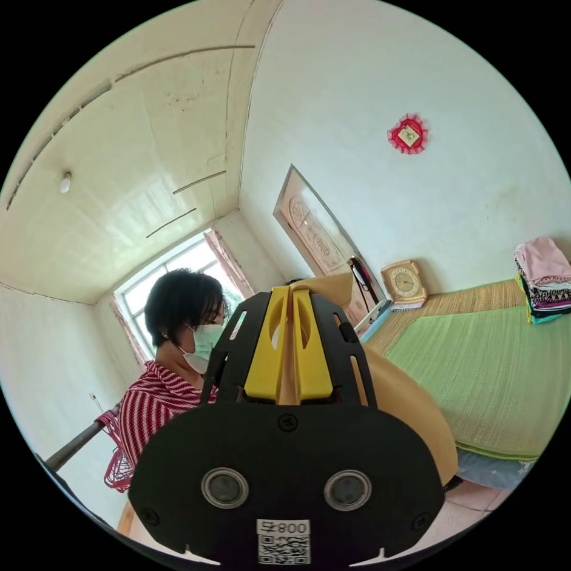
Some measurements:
Can you tell me whether the spot at (x=244, y=292) or the spot at (x=233, y=156) is closer to the camera? the spot at (x=233, y=156)
Can you tell me whether the spot at (x=355, y=197) or the spot at (x=205, y=159) is closer to the camera? the spot at (x=355, y=197)
Can you tell me whether the spot at (x=418, y=311) or the spot at (x=219, y=197) is closer to the camera? the spot at (x=418, y=311)
I want to know how far the spot at (x=242, y=185) is from the camera. A rough figure will do. 3.1 m
Measure the straight-line distance from the spot at (x=244, y=292) to the spot at (x=355, y=197). A rough figure will do. 2.7 m
Give me the direct distance from the spot at (x=242, y=185) to the spot at (x=219, y=197). A rough figure will do. 0.5 m
